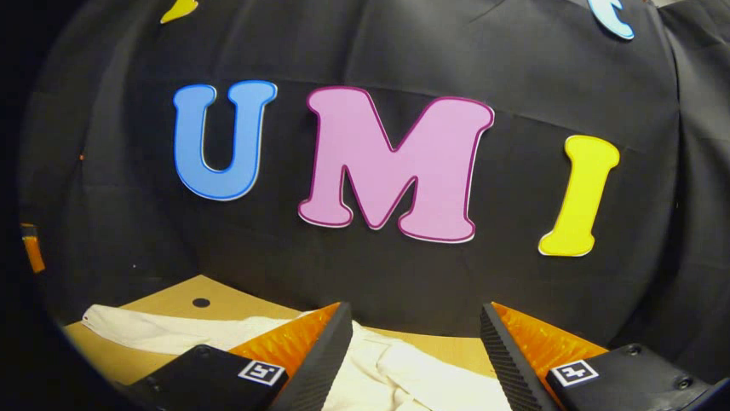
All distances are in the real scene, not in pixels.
line length the spot at (580, 231) to the spot at (281, 236): 66.4 centimetres
the spot at (428, 346) ↔ the spot at (639, 111) distance: 83.6 centimetres
closer to camera (the spot at (448, 112) vs the spot at (445, 353)): The spot at (448, 112)
camera-to-spot at (428, 346) distance: 55.5 centimetres
the spot at (445, 353) / the spot at (426, 95) distance: 62.7 centimetres
the spot at (426, 95) observed depth: 45.3 centimetres
